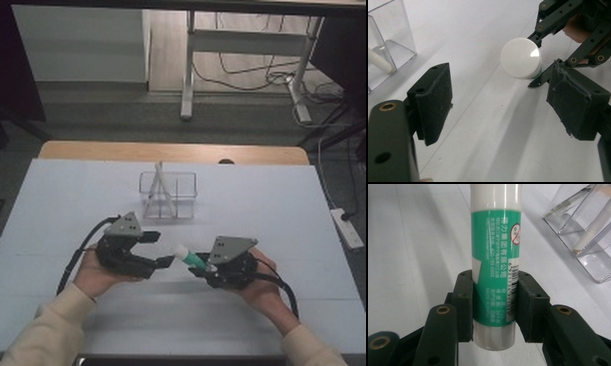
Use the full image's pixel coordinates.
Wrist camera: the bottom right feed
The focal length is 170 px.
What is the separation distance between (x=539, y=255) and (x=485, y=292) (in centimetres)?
15.1

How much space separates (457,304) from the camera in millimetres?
72

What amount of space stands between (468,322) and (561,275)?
0.531ft

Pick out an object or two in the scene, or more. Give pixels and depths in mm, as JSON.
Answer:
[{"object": "glue stick", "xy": [495, 263], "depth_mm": 80}]

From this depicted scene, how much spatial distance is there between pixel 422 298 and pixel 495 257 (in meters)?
0.100

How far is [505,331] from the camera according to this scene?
0.088m

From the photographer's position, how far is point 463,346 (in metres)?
0.135

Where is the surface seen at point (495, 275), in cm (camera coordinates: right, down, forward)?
(0.3, 0.0, 8.1)

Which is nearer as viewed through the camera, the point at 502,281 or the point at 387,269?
the point at 502,281

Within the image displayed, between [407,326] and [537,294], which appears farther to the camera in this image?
[407,326]

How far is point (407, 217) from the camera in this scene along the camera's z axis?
200 mm

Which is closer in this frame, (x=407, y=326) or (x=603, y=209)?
(x=407, y=326)

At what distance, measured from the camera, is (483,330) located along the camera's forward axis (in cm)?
8.7

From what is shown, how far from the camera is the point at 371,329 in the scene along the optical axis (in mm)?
125

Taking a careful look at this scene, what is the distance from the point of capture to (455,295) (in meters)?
0.073

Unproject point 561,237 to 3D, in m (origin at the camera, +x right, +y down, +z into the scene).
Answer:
(0.100, -0.053, 0.238)

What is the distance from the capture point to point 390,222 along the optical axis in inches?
7.46

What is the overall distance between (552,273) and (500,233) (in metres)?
0.145
